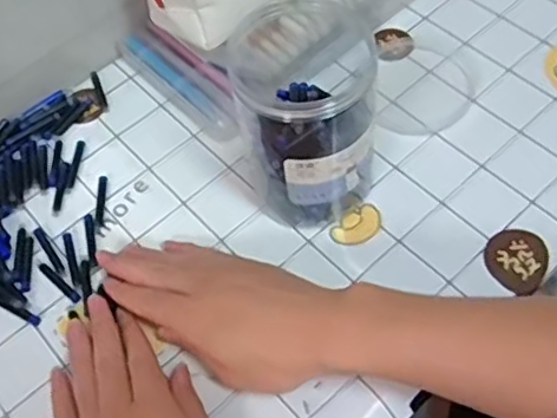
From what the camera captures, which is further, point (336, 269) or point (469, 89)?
point (469, 89)

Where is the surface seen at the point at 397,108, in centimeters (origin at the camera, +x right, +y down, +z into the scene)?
(10.5, -8.9, 61.4)

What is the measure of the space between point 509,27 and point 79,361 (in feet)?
1.569

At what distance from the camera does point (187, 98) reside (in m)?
0.622

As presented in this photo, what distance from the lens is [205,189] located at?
58.7 cm

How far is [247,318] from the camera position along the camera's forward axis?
45.1cm

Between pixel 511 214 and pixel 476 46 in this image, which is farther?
pixel 476 46

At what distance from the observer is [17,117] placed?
25.10 inches

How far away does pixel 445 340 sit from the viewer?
426mm

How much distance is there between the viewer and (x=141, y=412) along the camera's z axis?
1.485 ft

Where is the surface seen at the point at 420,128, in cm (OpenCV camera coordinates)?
(12.4, -7.0, 60.5)

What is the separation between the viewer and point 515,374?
409 millimetres

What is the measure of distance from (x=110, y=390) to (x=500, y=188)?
1.092 feet

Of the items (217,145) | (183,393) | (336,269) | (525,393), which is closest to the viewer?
(525,393)

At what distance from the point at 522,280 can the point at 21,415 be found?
370mm

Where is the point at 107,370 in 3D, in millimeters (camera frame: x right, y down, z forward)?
(-116, 109, 491)

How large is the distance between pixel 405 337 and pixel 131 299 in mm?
202

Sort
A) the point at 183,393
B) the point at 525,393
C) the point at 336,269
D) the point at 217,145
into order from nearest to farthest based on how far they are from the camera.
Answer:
the point at 525,393
the point at 183,393
the point at 336,269
the point at 217,145

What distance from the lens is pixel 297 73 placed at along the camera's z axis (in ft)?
2.050

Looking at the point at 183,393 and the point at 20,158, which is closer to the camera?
the point at 183,393

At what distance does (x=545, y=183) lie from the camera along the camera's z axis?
559 millimetres

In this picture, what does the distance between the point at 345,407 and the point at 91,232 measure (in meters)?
0.244

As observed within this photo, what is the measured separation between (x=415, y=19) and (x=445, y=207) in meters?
0.213
